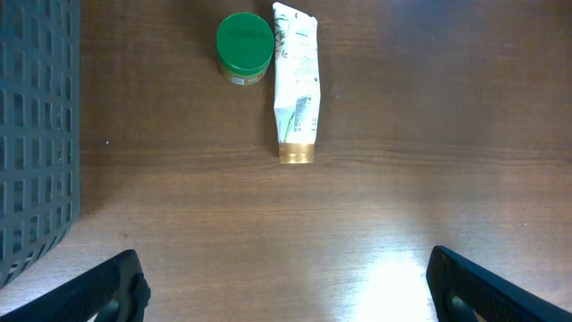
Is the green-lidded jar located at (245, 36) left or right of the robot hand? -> left
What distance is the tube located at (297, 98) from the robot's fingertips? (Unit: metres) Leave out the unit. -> 0.314
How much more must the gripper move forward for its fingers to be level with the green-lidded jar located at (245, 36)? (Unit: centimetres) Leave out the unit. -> 28.7
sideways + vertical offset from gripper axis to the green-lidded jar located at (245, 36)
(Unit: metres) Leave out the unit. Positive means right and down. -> [-0.047, -0.055]
